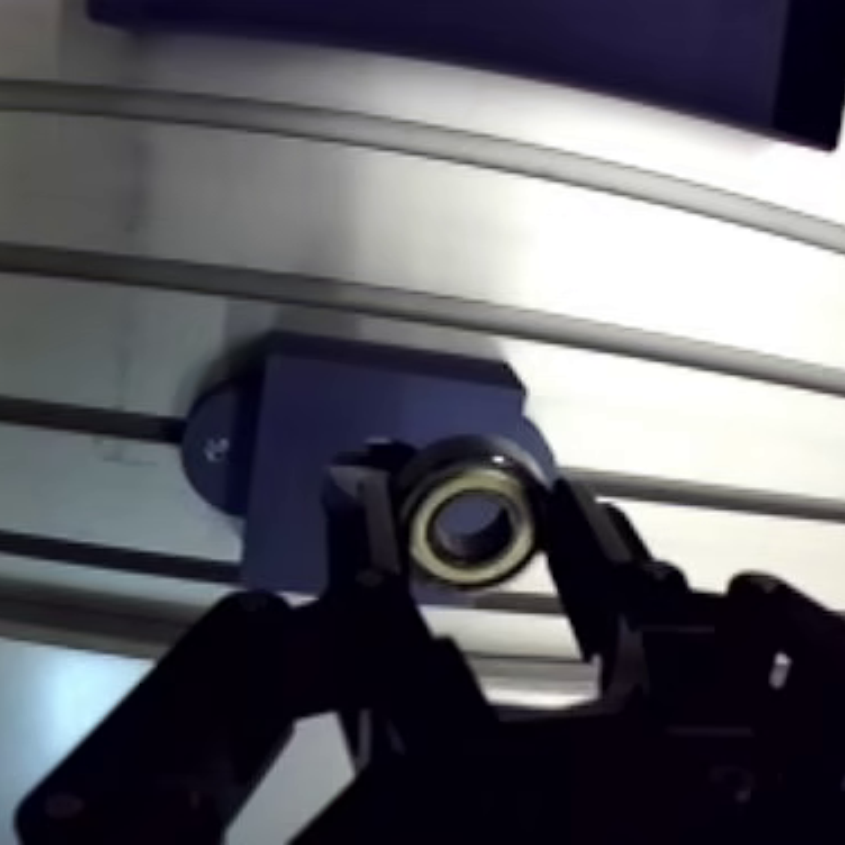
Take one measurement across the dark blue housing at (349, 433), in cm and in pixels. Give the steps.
Actual size ~ 9.7 cm
Opposite edges: (212, 504), (492, 361)
Size in the image = sqrt((492 - 212)**2 + (504 - 361)**2) = 314 px
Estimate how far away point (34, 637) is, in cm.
28.8
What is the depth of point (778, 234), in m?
0.249
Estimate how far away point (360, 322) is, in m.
0.257
